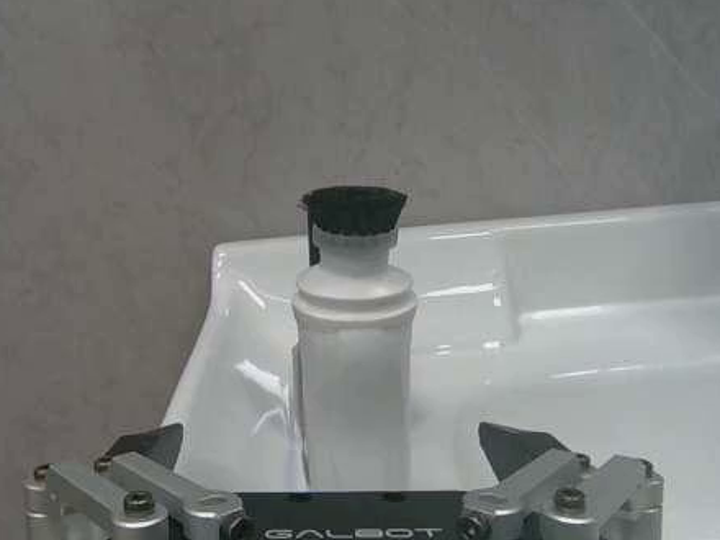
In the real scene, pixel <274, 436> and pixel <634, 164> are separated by 33.6 centimeters, point to point.
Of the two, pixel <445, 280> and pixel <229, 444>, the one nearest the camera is pixel <229, 444>.
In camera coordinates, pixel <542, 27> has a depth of 46.9 centimeters.
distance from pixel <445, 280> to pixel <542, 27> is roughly 19.0 centimeters
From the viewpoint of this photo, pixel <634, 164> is 50.4 centimeters away.
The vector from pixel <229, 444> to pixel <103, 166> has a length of 25.5 centimeters.
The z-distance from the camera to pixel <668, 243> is 49.5 centimeters.
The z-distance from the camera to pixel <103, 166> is 46.5 centimeters.
